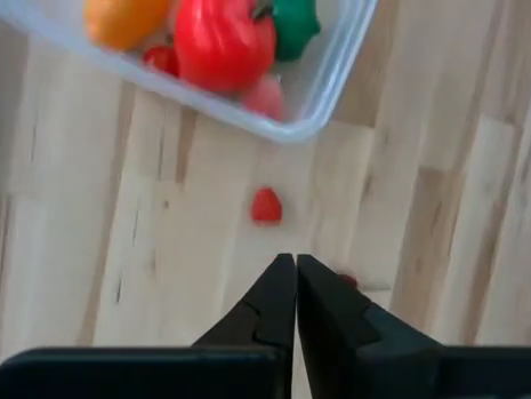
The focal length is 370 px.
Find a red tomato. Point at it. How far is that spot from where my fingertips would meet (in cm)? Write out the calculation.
Where the fingertips would meet: at (301, 273), depth ≈ 11.0 cm
Red tomato: at (223, 41), depth ≈ 20.1 cm
Ahead = object depth - fingertip depth = 20.1 - 11.0 = 9.1 cm
Right of the fingertips ≈ -3.4 cm
Down from the fingertips ≈ -11.0 cm
Distance = √(ahead² + right² + down²) = √(9.1² + (-3.4)² + (-11.0)²) = 14.7 cm
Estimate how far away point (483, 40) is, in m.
0.295
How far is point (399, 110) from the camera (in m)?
0.287
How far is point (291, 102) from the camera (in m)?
0.272
